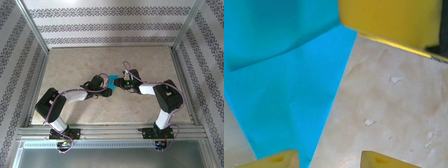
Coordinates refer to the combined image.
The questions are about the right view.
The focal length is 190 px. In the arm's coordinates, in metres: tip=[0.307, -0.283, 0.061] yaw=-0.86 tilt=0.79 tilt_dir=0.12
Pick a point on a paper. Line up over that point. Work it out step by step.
Paper: at (282, 68)
Spot straight below the gripper: (296, 149)
Offset right in the picture ≈ -0.013 m
Offset up in the picture ≈ 0.055 m
Picture right, in the arm's axes = (cos(yaw), sin(yaw)) = (cos(-0.86), sin(-0.86)) = (0.652, -0.758)
Picture up, in the arm's axes = (-sin(yaw), cos(yaw)) = (0.758, 0.652)
Move = offset right × picture right + offset up × picture up = -0.013 × (0.652, -0.758) + 0.055 × (0.758, 0.652) = (0.033, 0.046) m
New position = tip + move = (0.307, -0.283) + (0.033, 0.046) = (0.340, -0.237) m
Distance to move = √(0.033² + 0.046²) = 0.057 m
Already lined up (within 0.02 m)? 0.057 ≥ 0.02, so no
